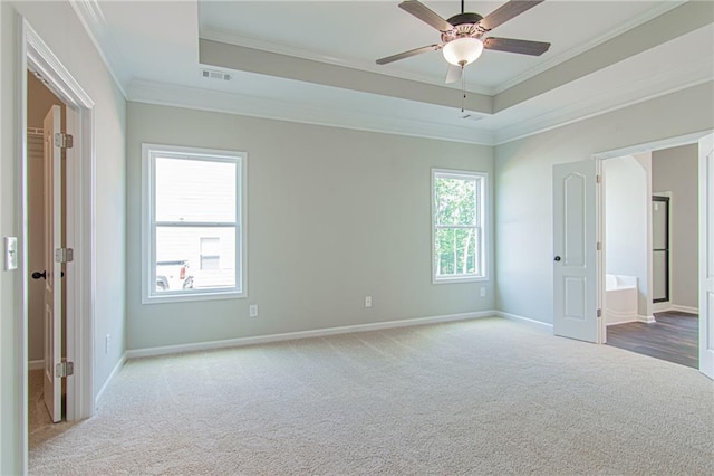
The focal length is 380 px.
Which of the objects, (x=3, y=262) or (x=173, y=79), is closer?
(x=3, y=262)

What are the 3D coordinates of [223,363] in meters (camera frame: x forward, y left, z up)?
(3.82, 1.33, -1.25)

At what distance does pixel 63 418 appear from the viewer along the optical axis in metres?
2.64

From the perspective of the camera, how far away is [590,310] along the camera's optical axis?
4559 millimetres

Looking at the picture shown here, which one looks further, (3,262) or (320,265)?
(320,265)

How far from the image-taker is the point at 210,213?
14.4ft

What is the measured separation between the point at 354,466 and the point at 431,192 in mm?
4126

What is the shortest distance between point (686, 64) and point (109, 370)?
5.92m

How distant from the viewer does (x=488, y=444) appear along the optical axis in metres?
2.33

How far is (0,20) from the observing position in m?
1.55

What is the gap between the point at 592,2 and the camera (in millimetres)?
3184

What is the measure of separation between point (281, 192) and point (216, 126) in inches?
40.5

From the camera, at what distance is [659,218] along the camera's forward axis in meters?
6.65

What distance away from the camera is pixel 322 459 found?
2.18m

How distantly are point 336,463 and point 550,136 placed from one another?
15.8 ft

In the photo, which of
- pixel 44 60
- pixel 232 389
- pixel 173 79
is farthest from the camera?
pixel 173 79

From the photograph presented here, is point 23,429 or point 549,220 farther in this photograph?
point 549,220

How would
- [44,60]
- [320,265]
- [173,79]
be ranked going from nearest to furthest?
[44,60], [173,79], [320,265]

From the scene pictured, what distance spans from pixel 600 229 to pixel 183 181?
4875 mm

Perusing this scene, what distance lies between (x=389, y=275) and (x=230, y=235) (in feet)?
7.15

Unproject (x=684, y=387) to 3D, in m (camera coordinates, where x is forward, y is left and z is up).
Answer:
(3.21, -2.75, -1.25)

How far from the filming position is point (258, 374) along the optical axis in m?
3.51

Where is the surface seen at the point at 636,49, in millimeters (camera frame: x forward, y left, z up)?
(3447, -2519, 1694)
